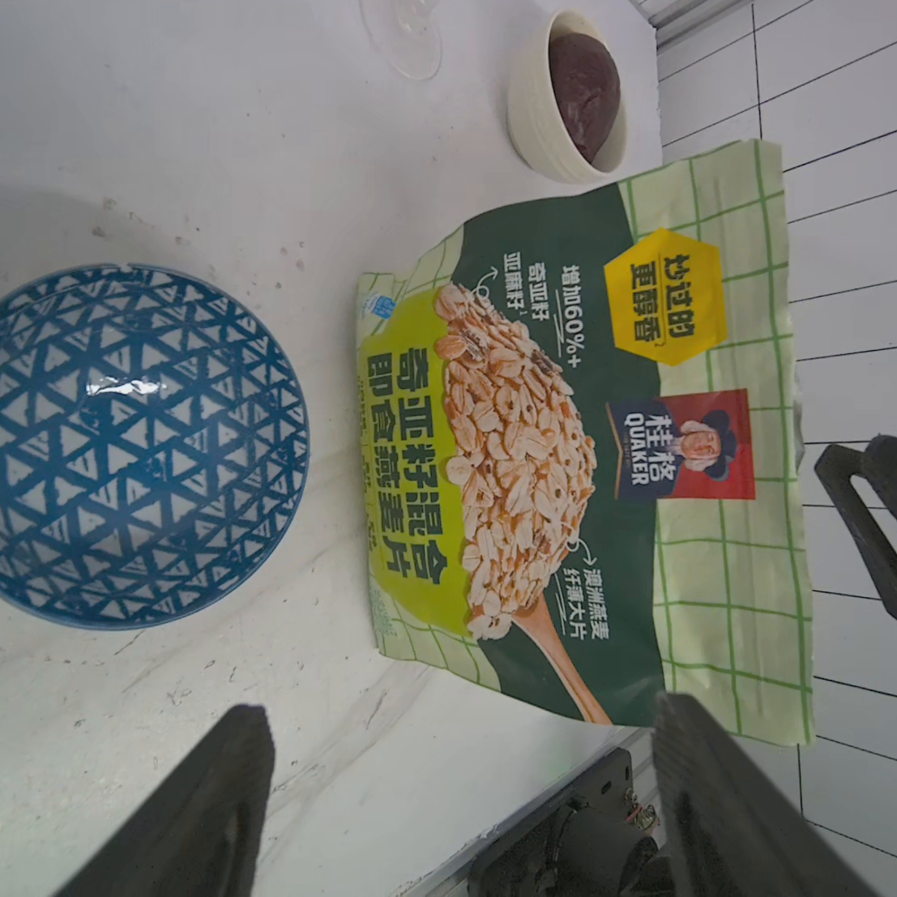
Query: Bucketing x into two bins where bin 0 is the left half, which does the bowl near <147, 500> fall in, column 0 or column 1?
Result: Column 0
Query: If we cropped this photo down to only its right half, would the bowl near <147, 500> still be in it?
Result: No
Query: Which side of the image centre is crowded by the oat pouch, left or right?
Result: Right
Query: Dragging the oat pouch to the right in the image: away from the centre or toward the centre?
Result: Away from the centre
